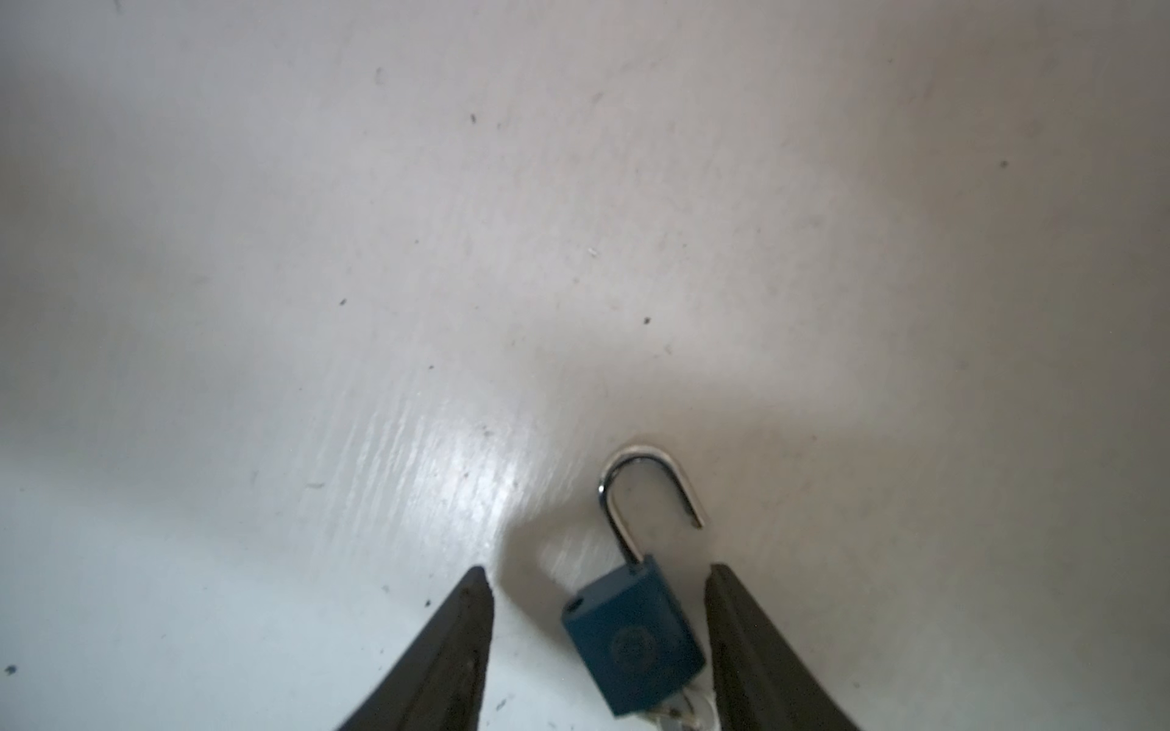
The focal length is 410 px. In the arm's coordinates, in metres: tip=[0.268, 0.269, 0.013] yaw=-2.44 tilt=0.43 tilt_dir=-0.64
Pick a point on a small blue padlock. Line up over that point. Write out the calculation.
Small blue padlock: pixel (623, 620)
Where the gripper would land: (595, 588)
Error right in the image ~ 0.006 m
Error up in the image ~ -0.005 m
Image right, in the arm's axes = (cos(yaw), sin(yaw)) = (cos(-2.44), sin(-2.44)) = (-0.764, -0.645)
Image up, in the arm's axes = (-sin(yaw), cos(yaw)) = (0.645, -0.764)
Move = error right * image right + error up * image up = 0.006 * (-0.764, -0.645) + (-0.005) * (0.645, -0.764) = (-0.008, 0.000) m
Goal = tip + move = (0.268, 0.269) + (-0.008, 0.000) = (0.260, 0.269) m
Length of the move = sqrt((-0.008)**2 + 0.000**2) = 0.008 m
Already lined up (within 0.02 m)? 0.008 < 0.02, so yes
